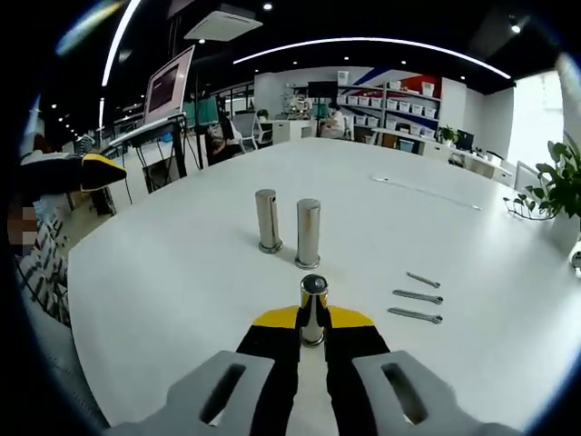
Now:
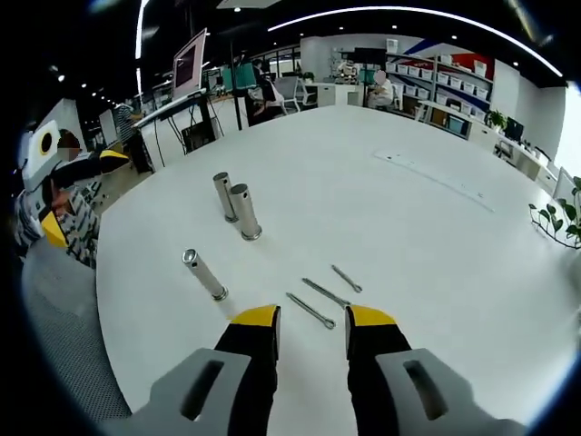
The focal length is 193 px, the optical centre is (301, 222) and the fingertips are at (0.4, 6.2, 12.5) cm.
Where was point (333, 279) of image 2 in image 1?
[414, 283]
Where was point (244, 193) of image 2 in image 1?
[317, 206]
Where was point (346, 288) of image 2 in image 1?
[427, 287]
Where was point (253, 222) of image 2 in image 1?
[315, 244]
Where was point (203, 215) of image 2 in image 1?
[231, 247]
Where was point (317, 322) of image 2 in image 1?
[426, 323]
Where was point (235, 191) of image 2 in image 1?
[306, 205]
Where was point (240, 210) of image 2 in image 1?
[307, 229]
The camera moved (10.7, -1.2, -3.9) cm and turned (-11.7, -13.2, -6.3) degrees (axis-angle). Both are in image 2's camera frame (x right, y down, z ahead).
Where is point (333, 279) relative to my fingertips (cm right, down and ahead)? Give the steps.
Match in image 1: (414, 283)
Lens distortion: too large to triangulate
Depth ~ 17.7 cm
Right of the camera ~ 3.1 cm
Down from the camera ~ 5.4 cm
Offset = (right, down, depth) - fingertips = (3.1, 5.4, 17.7) - (0.4, 6.2, 12.5) = (2.7, -0.8, 5.2) cm
Would closing now pinch that exact spot? no
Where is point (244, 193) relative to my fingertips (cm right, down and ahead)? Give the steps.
Match in image 1: (317, 206)
Lens distortion: small
Without the rotation = (317, 206) rotated by (11.7, 13.2, 6.3) degrees = (369, 168)
Shift in x = 369 - 244 = 125 px
Pixels from centre = 369 - 301 = 68 px
Depth = (focal length * move right - pixels from centre * move ahead) / shift = (193 * 10.7 - 68 * (-3.9)) / 125 = (2065.1 - (-265.2)) / 125 = 2330.3 / 125 = 18.6 cm
Right of the camera ~ -5.7 cm
Down from the camera ~ -3.0 cm
Offset = (right, down, depth) - fingertips = (-5.7, -3.0, 18.6) - (0.4, 6.2, 12.5) = (-6.1, -9.2, 6.1) cm
Would closing now pinch that exact spot? no
